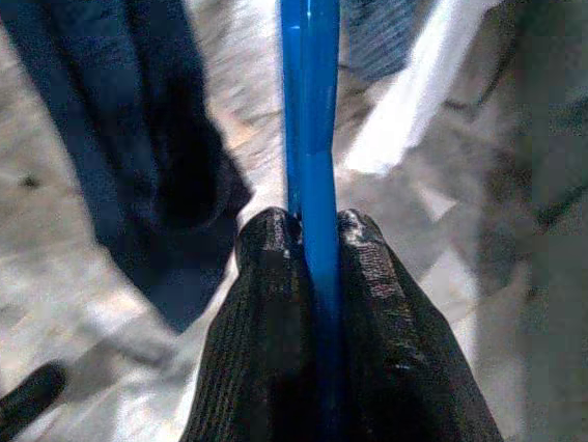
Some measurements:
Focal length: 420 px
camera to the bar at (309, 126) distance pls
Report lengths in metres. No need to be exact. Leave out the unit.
0.08
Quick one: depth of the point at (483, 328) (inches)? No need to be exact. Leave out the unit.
37
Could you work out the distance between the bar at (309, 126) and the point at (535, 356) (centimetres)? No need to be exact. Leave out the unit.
91
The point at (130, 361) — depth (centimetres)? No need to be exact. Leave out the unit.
79
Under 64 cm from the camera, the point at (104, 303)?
No
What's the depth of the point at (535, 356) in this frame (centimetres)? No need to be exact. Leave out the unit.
81
